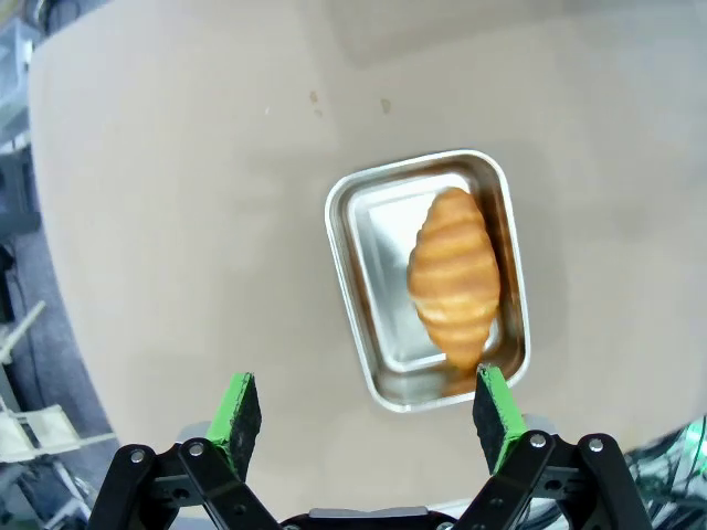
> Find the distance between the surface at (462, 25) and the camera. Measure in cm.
27.8cm
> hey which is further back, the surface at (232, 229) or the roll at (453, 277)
the surface at (232, 229)
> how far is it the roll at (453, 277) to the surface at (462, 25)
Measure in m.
0.206m
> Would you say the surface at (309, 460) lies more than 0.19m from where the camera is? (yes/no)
yes
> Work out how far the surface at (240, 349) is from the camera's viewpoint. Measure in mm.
357mm
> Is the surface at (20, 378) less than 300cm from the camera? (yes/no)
yes
